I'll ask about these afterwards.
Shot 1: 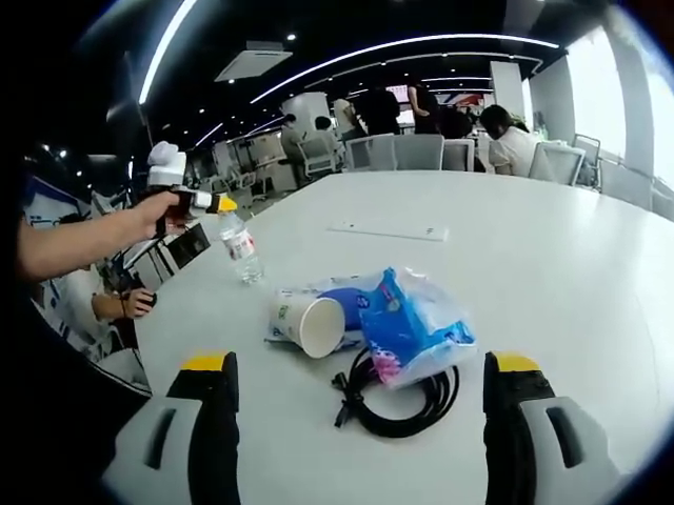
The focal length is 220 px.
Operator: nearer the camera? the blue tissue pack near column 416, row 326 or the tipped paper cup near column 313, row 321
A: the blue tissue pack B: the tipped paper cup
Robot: A
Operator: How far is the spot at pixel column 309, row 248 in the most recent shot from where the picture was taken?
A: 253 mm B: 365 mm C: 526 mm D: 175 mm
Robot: C
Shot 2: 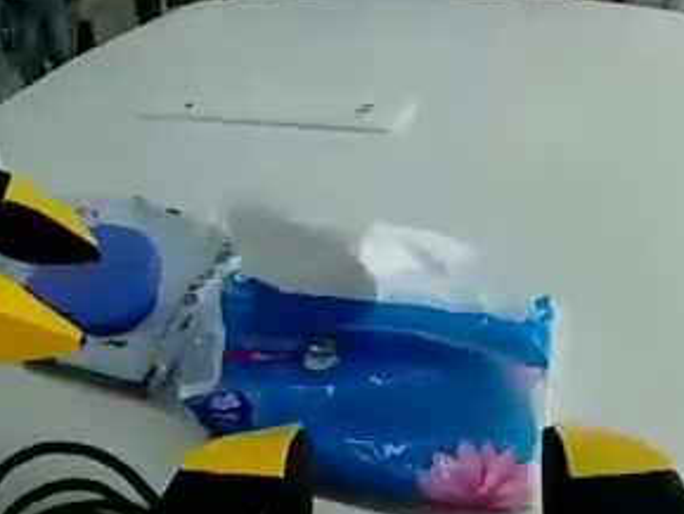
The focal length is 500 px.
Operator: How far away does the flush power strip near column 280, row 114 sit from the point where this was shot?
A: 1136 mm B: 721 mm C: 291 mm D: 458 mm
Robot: D
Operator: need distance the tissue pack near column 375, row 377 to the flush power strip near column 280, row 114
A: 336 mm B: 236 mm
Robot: A
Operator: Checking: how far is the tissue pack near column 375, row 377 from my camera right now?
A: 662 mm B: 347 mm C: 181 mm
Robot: C
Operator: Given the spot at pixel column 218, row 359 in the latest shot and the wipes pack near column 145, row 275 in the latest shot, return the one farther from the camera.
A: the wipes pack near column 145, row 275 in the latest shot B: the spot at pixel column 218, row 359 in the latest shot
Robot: A
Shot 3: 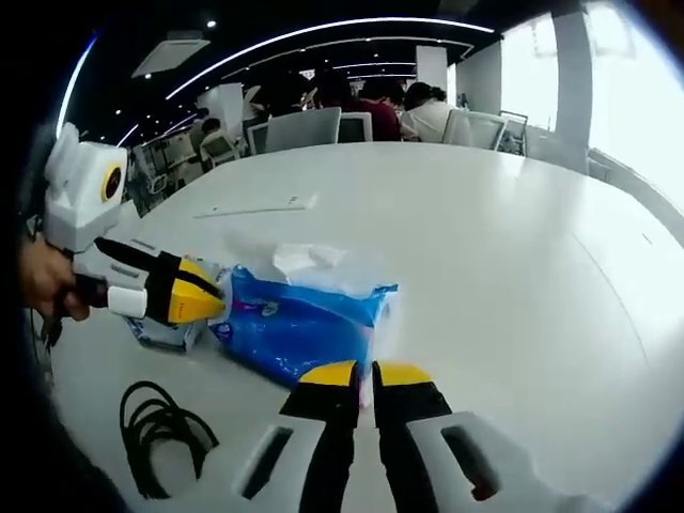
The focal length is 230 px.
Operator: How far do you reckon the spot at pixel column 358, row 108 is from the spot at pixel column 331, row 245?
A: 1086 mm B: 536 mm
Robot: A
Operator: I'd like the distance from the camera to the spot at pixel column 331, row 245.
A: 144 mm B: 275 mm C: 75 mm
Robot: B
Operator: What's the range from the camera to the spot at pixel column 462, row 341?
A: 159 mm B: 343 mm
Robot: A
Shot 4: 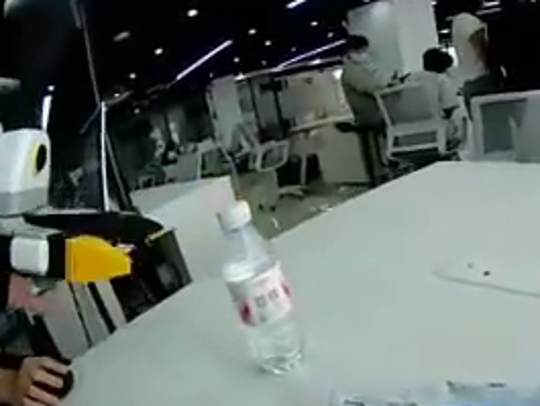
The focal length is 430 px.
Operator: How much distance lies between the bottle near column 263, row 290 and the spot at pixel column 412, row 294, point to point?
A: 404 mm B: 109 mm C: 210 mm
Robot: C
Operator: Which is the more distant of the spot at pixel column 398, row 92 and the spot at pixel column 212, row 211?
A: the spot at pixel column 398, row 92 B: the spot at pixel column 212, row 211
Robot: A
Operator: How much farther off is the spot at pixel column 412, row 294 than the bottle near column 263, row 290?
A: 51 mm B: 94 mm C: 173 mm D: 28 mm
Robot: B
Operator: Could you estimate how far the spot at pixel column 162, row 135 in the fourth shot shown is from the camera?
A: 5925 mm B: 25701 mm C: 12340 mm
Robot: A
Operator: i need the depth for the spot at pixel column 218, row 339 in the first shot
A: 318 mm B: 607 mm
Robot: A
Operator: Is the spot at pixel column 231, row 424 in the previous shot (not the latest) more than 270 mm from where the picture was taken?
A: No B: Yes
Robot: A
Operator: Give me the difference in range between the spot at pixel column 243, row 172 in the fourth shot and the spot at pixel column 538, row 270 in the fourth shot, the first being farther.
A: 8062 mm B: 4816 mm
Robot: B
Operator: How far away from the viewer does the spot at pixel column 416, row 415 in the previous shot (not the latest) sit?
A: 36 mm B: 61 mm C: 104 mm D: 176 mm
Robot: B
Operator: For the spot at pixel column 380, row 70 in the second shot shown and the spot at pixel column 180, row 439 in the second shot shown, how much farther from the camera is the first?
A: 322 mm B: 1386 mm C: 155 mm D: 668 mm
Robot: A
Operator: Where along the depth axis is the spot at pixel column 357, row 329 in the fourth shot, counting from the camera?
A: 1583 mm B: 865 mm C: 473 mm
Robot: C
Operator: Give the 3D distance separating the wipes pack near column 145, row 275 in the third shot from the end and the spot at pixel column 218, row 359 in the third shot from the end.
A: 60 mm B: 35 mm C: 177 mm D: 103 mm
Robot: D
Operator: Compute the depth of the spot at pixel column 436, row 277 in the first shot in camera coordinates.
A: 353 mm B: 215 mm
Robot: A
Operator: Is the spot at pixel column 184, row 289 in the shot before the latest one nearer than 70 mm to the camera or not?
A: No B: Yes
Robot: A
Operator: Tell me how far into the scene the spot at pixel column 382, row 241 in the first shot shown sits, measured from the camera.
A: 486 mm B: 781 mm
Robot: A
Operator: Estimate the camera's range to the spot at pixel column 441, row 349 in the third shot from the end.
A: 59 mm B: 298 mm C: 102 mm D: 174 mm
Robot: D
